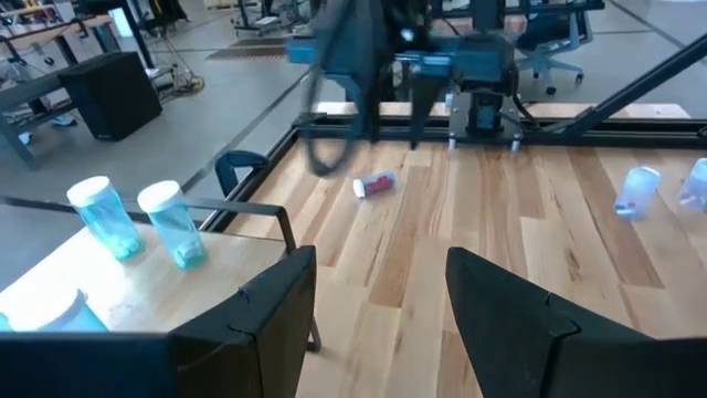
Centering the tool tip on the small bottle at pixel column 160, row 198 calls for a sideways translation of 5.4 in to the left.
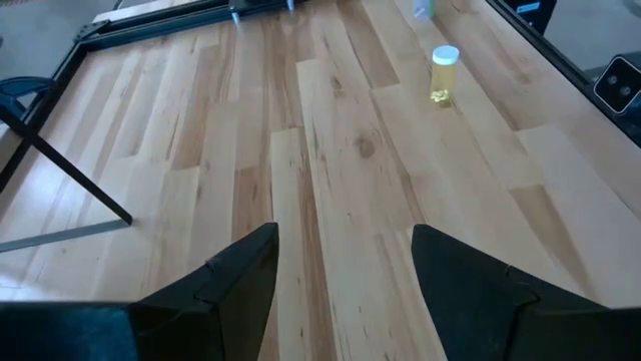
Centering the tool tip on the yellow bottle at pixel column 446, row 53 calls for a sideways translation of 4.8 in to the right.
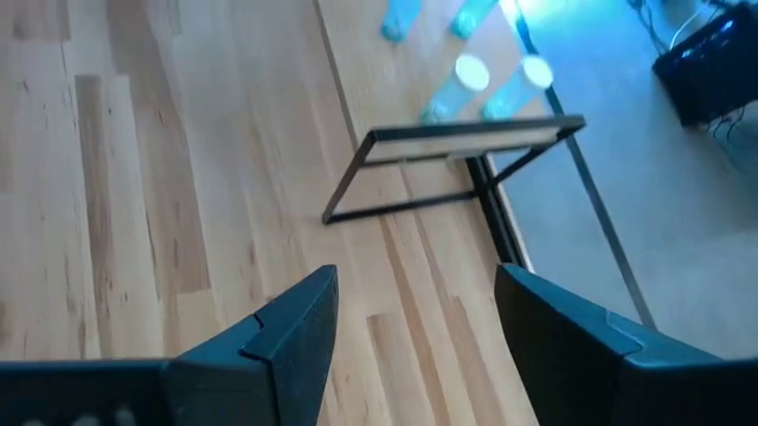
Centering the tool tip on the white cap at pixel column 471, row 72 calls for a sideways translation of 1.8 in to the right.
